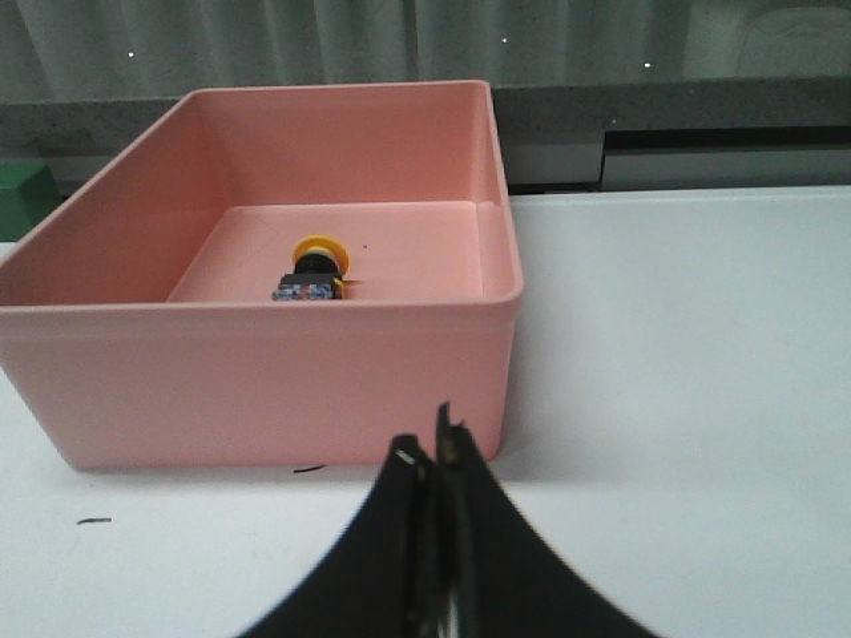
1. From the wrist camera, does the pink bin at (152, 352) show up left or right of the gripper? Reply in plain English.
To bring the tool in line with the pink bin at (152, 352), nudge it left.
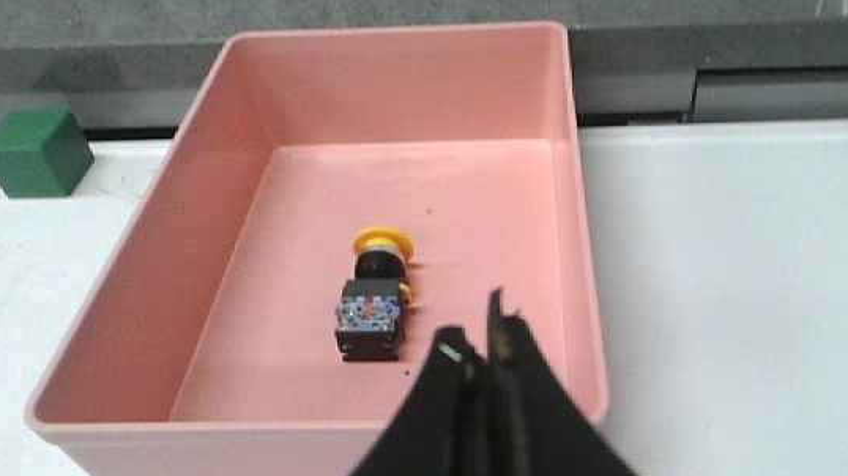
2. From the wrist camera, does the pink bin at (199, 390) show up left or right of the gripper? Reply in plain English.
To bring the tool in line with the pink bin at (199, 390), nudge it left.
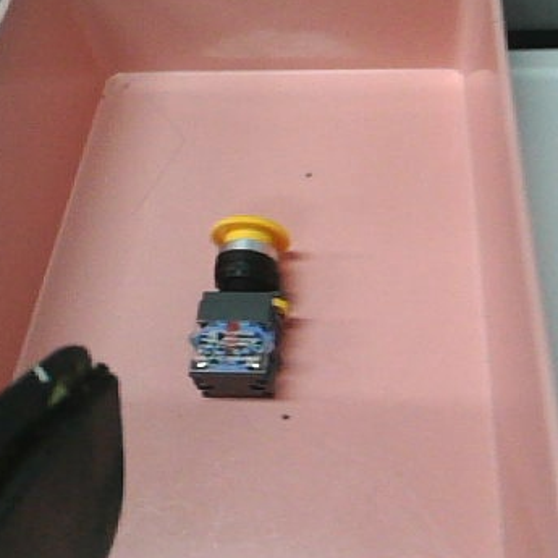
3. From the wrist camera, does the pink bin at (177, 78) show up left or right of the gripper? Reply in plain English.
To bring the tool in line with the pink bin at (177, 78), nudge it left.
